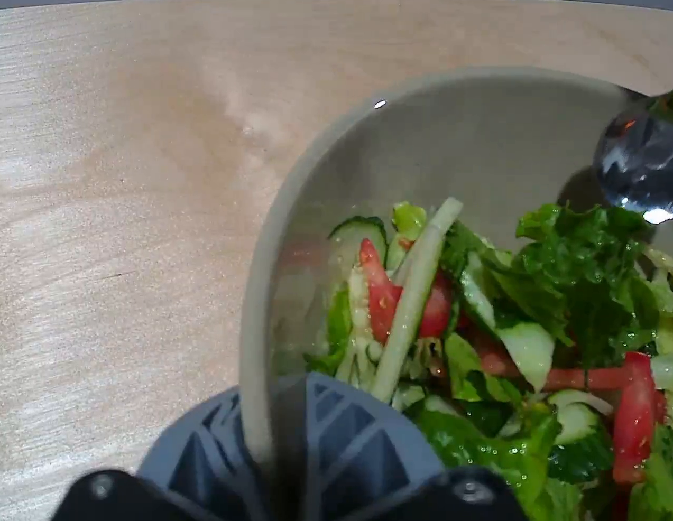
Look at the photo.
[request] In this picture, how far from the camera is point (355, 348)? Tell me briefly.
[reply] 0.154 meters, roughly.
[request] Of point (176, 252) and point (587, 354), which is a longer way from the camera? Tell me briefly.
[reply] Point (176, 252), I'd say.
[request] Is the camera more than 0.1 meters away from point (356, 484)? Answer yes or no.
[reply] No.
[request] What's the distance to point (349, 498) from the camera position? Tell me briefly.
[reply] Close to 0.082 meters.
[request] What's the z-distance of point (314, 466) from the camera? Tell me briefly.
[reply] About 0.088 meters from the camera.
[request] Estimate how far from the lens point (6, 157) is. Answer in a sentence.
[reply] It's roughly 0.230 meters from the lens.
